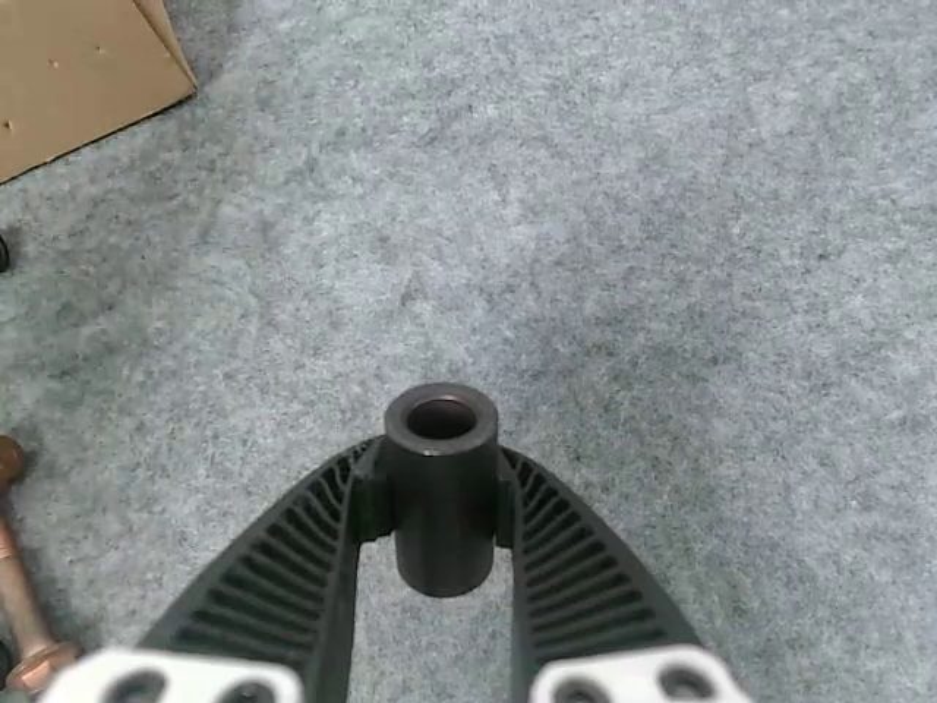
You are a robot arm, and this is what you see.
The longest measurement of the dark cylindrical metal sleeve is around 4.0 centimetres.
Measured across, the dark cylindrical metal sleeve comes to 1.8 centimetres.
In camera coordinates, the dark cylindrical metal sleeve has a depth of 10.9 centimetres.
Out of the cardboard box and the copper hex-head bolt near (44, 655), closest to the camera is the copper hex-head bolt.
